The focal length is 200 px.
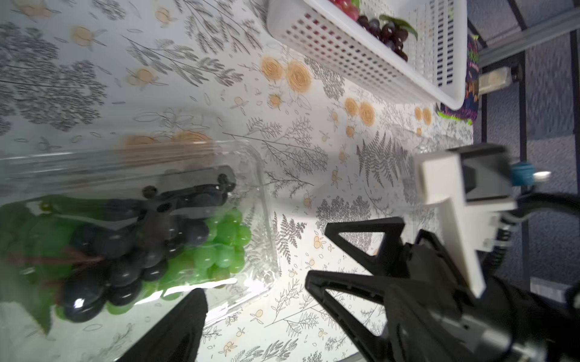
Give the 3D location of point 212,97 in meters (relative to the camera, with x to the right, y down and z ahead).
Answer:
(-0.089, -0.085, 0.225)

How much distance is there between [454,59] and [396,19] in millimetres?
120

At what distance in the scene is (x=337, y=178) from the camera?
31.9cm

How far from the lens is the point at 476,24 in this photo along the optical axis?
22.93 inches

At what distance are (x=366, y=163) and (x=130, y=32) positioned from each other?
34.0 cm

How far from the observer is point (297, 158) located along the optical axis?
280 mm

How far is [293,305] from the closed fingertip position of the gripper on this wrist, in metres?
0.202

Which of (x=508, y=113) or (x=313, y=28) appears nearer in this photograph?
(x=313, y=28)

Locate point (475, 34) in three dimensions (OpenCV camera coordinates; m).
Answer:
(0.549, -0.411, 0.613)

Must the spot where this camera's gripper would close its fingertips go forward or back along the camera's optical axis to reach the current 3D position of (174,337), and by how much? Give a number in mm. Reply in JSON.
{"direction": "back", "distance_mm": 22}

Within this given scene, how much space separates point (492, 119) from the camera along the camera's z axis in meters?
0.643

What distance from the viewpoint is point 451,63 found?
13.57 inches

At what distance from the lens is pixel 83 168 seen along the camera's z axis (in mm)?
168

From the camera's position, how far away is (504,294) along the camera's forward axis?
15.2 centimetres

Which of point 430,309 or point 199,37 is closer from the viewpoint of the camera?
point 430,309

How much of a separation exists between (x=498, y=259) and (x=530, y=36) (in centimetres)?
80.6

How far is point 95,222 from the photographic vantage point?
12.3cm

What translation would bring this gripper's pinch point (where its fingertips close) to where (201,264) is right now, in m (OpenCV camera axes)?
(-0.074, 0.013, 0.069)

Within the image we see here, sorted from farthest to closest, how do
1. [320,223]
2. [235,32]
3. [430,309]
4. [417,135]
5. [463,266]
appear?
[417,135], [320,223], [235,32], [463,266], [430,309]

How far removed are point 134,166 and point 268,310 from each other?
0.680 feet

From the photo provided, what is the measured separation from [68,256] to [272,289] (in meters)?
0.192

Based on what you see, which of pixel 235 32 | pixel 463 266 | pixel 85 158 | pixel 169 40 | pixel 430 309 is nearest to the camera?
pixel 430 309

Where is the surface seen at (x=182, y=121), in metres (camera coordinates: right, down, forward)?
(-0.113, -0.056, 0.208)

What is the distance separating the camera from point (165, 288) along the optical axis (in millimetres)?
158

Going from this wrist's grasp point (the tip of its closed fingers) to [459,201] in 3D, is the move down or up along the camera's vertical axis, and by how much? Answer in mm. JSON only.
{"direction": "up", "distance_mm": 38}

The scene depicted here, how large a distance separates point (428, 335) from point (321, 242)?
0.232 metres

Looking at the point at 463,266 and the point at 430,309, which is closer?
the point at 430,309
